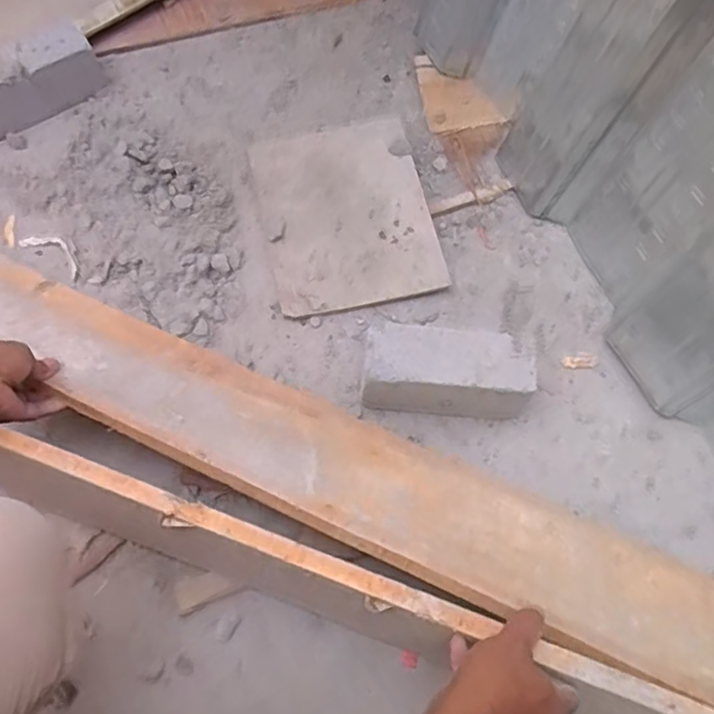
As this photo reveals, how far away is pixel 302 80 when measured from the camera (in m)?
1.013

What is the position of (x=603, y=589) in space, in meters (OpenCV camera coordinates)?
(0.247, 0.233, 0.642)

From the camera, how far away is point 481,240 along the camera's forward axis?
91.2 cm

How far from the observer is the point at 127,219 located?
0.875 m

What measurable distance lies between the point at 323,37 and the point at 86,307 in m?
0.596

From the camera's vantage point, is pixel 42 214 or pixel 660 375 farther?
pixel 42 214

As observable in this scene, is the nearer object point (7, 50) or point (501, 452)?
point (501, 452)

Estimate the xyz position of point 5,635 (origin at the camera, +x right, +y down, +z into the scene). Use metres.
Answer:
(-0.235, 0.186, 0.428)

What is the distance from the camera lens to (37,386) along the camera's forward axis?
0.667m

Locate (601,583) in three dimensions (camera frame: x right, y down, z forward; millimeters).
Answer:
(247, 229, 648)

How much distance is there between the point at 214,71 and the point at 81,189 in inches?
11.60

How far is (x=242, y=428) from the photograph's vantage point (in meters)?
0.691

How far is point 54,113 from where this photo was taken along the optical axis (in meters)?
0.948

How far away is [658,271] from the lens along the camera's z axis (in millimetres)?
787

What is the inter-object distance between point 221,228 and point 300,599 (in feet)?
1.631

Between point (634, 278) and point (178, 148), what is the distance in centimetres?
66.6

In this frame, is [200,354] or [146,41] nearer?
[200,354]

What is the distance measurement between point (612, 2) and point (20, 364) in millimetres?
762

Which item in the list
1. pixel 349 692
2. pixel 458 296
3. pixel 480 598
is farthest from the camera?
pixel 458 296

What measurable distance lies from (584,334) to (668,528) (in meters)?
0.260

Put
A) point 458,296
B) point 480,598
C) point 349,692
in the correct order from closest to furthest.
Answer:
point 480,598 < point 349,692 < point 458,296

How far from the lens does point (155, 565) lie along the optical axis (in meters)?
0.712

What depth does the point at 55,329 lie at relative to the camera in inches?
28.80
